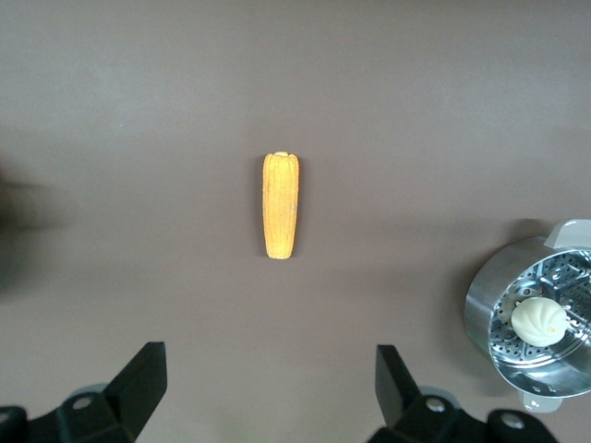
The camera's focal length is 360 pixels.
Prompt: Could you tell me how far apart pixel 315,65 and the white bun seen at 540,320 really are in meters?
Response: 0.519

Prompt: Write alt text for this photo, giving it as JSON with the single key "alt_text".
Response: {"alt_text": "A yellow ear of corn on a plain grey surface, with a white swirled bun in a metal steamer at the right and two black gripper fingers at the bottom."}

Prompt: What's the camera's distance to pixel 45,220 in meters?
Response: 0.541

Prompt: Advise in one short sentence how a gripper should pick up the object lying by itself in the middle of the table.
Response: Close the jaws gently across its narrow sides, near the middle of its length.

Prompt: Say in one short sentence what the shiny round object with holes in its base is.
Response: It looks like a metal steamer pot or basket with pale handles.

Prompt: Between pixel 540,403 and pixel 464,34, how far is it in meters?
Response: 0.576

